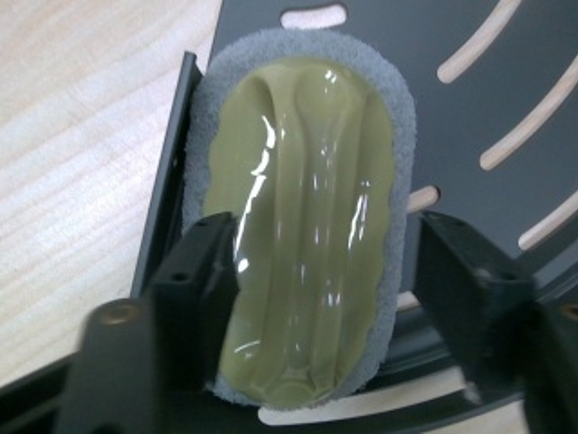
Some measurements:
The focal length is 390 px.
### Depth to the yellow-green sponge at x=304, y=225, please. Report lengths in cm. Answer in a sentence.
Seen from the camera, the yellow-green sponge at x=304, y=225 lies at a depth of 9.8 centimeters.

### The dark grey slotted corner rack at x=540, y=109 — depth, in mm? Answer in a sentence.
Looking through the camera, the dark grey slotted corner rack at x=540, y=109 is about 163 millimeters away.

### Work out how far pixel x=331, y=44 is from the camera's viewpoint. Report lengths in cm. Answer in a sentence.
The z-distance from the camera to pixel x=331, y=44 is 10.8 centimeters.

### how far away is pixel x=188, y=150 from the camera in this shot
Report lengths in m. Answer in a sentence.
Looking through the camera, pixel x=188, y=150 is about 0.120 meters away.

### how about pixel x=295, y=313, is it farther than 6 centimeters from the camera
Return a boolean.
true

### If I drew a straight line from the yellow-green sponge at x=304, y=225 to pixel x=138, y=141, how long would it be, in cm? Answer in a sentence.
The yellow-green sponge at x=304, y=225 and pixel x=138, y=141 sit about 8.8 centimeters from each other.

